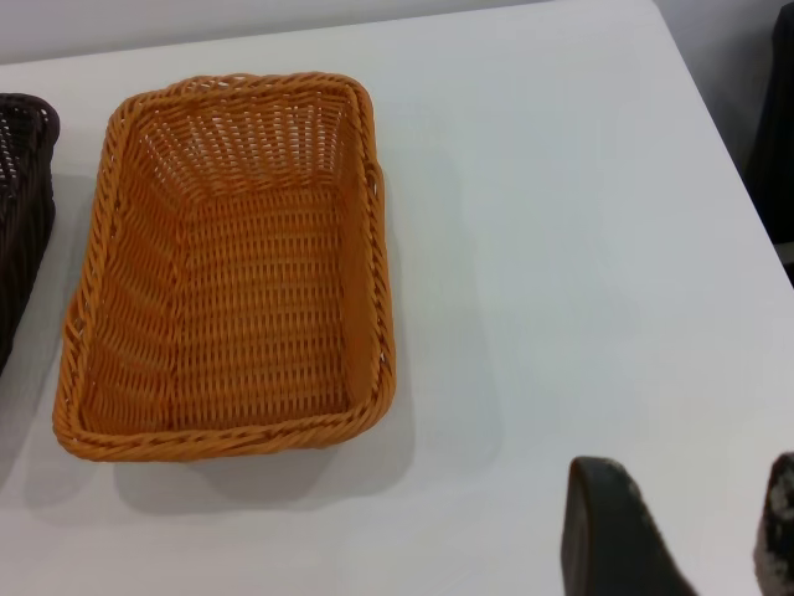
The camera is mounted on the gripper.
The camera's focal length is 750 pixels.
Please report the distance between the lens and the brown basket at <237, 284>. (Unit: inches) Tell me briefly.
Depth: 22.2 inches.
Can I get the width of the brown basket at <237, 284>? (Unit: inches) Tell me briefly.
Something like 7.6 inches.
